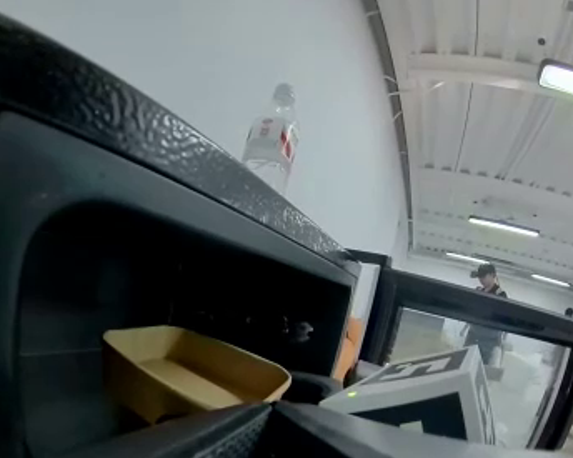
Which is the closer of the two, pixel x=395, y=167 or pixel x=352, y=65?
Pixel x=352, y=65.
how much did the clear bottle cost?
i can't tell the bottle's price from a photo.
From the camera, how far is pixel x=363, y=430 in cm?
About 6.4 cm.
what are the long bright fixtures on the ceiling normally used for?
they're normally used to light up the room.
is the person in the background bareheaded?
no, they're wearing a cap
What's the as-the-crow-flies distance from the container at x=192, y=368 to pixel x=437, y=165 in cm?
About 371.6 cm.
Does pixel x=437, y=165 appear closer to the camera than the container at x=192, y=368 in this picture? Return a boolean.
False
